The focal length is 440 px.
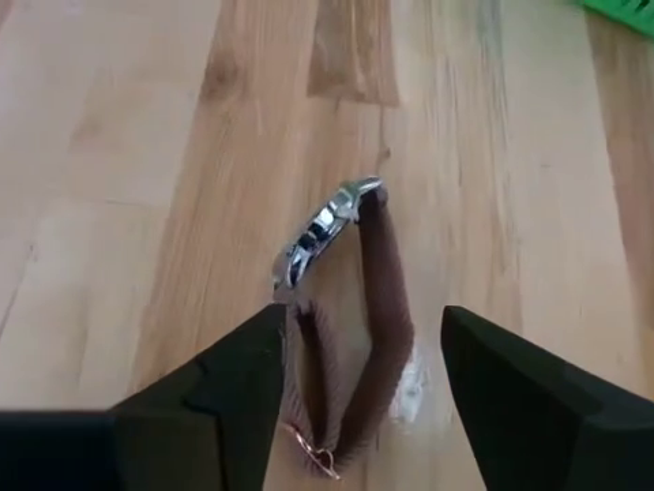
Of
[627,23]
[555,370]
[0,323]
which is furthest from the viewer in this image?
[627,23]

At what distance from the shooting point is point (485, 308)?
0.159 m

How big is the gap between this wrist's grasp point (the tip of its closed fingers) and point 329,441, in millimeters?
49

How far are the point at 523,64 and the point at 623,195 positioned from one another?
73 mm

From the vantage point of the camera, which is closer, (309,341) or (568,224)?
(309,341)

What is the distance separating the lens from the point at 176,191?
16.5 centimetres

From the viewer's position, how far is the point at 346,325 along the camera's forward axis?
0.491 ft

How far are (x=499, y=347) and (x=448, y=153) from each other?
11.7cm

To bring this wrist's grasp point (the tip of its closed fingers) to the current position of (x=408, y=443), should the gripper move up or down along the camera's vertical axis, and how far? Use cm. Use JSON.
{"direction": "down", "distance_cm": 4.4}

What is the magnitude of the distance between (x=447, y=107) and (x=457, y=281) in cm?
7.8

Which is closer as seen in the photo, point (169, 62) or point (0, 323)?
point (0, 323)

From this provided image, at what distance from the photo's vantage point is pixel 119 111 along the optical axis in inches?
6.91

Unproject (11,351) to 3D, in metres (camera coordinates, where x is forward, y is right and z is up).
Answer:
(0.139, -0.101, -0.034)

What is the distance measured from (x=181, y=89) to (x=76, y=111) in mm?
41

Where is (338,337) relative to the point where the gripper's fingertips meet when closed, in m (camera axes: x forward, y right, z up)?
(0.038, -0.006, -0.011)

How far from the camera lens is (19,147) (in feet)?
0.544

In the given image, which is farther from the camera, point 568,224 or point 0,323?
point 568,224

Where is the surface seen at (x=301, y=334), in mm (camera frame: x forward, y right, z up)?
(142, -8, -29)

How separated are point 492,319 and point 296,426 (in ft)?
0.254

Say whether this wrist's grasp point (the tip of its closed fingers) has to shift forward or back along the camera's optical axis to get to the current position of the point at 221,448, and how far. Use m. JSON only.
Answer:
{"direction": "back", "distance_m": 0.049}

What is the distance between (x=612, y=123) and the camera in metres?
0.196

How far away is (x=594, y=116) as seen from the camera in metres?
0.197

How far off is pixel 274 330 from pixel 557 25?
0.707 feet

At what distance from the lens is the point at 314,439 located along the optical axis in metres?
0.135

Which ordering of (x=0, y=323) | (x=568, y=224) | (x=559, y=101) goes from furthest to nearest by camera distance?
(x=559, y=101), (x=568, y=224), (x=0, y=323)

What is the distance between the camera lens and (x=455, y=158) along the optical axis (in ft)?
0.595

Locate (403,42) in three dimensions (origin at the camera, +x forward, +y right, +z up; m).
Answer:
(0.202, 0.035, 0.092)
